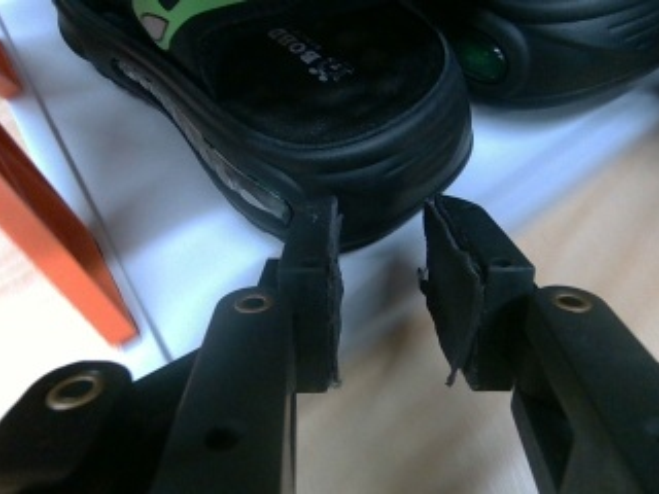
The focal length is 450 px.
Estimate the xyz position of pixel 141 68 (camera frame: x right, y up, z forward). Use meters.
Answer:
(-0.058, 0.055, 0.140)

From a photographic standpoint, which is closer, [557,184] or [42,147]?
[557,184]

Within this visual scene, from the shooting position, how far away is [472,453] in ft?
0.34

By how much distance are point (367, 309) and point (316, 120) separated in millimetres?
53

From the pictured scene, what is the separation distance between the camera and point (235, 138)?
0.12 metres

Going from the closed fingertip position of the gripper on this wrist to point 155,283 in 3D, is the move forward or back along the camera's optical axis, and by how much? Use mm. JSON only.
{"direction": "forward", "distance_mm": 25}

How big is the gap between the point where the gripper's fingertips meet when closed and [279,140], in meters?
0.03

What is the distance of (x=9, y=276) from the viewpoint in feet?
0.47

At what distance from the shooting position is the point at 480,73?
14.6 cm

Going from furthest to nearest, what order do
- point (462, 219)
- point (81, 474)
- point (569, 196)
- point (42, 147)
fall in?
1. point (42, 147)
2. point (569, 196)
3. point (462, 219)
4. point (81, 474)

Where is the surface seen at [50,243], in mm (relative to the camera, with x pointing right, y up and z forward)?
(-59, 1, 98)

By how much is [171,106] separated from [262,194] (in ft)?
0.15

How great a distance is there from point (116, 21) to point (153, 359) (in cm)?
10.3

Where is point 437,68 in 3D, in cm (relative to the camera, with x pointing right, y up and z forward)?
(2.7, 4.5, 11.1)

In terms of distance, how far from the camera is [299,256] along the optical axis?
79mm

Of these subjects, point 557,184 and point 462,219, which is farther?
point 557,184

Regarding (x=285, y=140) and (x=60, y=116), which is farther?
(x=60, y=116)

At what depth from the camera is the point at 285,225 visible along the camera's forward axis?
11.2 cm

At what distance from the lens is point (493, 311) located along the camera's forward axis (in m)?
0.08

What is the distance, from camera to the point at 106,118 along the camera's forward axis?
0.17 meters

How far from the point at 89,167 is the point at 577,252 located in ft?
0.52

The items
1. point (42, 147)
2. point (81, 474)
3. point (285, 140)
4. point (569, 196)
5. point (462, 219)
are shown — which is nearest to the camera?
point (81, 474)

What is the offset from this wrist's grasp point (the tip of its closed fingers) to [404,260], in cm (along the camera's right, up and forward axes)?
(1.0, -0.8, 1.5)

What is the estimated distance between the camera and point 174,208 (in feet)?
0.47

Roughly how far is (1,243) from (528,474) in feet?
0.56

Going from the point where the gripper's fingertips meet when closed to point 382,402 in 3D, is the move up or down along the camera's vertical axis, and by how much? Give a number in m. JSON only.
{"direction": "down", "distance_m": 0.044}

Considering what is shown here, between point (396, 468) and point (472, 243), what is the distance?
5.9 centimetres
